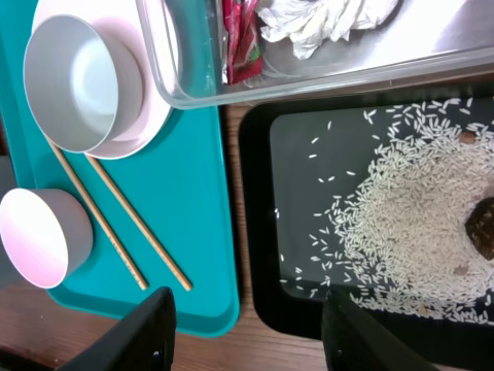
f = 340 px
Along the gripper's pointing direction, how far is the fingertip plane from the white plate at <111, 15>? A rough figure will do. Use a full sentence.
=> The remaining forward travel before the fingers are even with the white plate is 29 centimeters.
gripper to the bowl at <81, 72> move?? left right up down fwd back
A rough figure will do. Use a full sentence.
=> Your fingertips get to the bowl at <81, 72> if you move the hand 18 centimeters left, 3 centimeters up and 29 centimeters forward.
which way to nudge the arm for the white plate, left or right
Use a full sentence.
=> Relative to the end effector, the white plate falls on the left.
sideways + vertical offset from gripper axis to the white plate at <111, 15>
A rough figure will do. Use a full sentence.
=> To center the white plate at <111, 15> on the tool axis, the gripper moves 13 centimeters left and 9 centimeters up.
